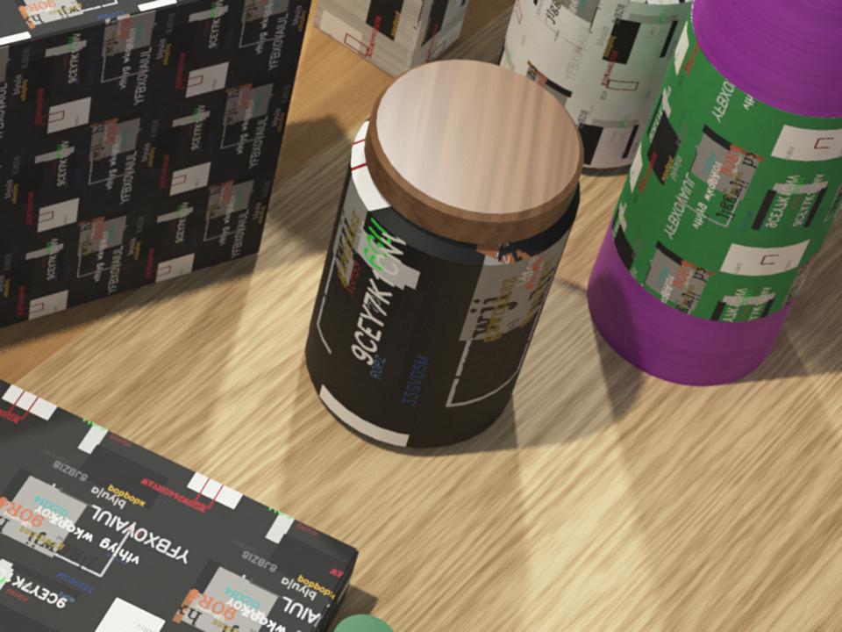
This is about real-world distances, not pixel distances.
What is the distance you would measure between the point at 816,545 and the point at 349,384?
18.2cm

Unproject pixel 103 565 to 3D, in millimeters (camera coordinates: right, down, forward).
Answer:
(-103, 81, 785)

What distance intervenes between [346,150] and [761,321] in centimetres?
18.2

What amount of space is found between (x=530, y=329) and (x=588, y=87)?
135 millimetres

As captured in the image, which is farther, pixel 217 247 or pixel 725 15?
pixel 217 247

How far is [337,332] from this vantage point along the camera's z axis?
84.8 cm

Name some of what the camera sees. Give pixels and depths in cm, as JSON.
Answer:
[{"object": "jar", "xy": [443, 252], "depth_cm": 79.1}]

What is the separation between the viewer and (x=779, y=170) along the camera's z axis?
82.7 centimetres

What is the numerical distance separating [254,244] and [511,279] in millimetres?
146

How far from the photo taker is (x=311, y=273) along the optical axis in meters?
0.920

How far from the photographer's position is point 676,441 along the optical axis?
90.3cm

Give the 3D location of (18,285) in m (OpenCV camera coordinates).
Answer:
(-0.143, -0.011, 0.862)

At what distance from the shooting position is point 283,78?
845mm

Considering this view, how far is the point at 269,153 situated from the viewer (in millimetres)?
875

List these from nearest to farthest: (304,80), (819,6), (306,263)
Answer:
(819,6), (306,263), (304,80)

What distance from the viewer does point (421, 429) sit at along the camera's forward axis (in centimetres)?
86.2

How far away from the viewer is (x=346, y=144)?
3.168ft

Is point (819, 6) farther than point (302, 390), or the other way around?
point (302, 390)
